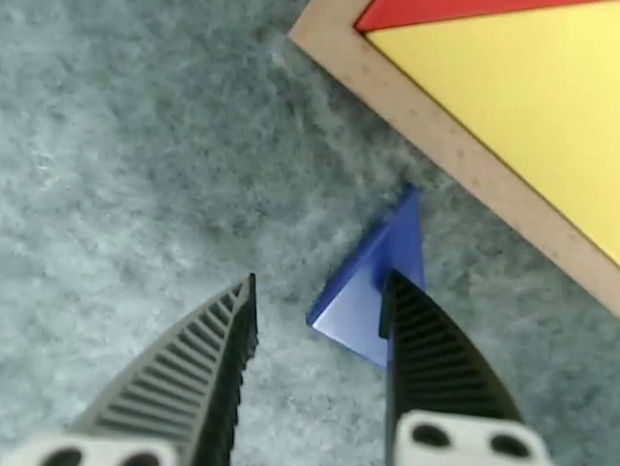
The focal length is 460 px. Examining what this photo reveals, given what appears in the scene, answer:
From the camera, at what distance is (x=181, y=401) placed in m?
0.084

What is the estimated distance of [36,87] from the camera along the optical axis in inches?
4.19

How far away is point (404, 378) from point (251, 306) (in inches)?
1.72

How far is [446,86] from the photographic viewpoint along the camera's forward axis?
0.340ft

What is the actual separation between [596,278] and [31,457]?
13.6 centimetres

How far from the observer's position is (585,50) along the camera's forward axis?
0.331 feet

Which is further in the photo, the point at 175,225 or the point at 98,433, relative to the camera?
the point at 175,225

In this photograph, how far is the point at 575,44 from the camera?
0.330 feet

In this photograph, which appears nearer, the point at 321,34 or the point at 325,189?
the point at 321,34

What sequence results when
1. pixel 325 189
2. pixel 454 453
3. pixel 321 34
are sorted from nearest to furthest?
pixel 454 453 → pixel 321 34 → pixel 325 189

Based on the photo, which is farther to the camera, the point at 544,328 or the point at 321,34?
the point at 544,328

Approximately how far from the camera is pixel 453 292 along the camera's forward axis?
0.434ft

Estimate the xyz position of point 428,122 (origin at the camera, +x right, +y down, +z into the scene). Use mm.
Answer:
(27, -25, 107)

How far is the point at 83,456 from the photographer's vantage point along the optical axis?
70 millimetres

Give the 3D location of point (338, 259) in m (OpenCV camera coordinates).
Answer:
(0.008, 0.007, 0.127)

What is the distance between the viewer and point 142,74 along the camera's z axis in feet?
0.347

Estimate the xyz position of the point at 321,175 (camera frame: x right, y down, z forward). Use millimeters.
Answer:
(3, -14, 117)

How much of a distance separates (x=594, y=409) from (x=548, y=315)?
4.8 centimetres

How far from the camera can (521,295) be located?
0.134 m

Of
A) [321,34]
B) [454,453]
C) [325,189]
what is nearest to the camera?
[454,453]

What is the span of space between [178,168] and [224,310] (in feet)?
0.123

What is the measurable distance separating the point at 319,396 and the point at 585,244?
89mm
